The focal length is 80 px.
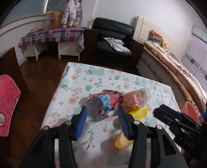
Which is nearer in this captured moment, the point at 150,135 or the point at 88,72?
the point at 150,135

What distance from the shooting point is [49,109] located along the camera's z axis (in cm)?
14.3

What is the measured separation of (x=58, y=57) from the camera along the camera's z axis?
1.136 metres

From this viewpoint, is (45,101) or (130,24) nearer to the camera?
(45,101)

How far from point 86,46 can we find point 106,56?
0.333 metres

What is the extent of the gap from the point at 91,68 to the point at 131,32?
159.3 cm

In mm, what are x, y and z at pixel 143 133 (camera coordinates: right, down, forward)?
(38, 42, 58)

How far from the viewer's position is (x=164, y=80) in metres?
0.686

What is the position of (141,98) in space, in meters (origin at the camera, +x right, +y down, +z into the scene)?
(0.082, 0.022, 0.160)

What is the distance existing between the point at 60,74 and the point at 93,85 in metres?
0.899

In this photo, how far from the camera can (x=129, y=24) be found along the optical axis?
1262 mm

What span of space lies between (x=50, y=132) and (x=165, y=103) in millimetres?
366

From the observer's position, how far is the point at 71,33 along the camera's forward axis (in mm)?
856

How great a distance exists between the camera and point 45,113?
55.9 centimetres

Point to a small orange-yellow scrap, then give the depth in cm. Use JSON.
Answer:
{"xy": [121, 141], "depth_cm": 12.3}

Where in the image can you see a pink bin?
(189, 111)

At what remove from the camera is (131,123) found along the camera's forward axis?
0.258ft

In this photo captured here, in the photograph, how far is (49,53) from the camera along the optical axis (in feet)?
4.185

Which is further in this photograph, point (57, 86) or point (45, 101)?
point (57, 86)
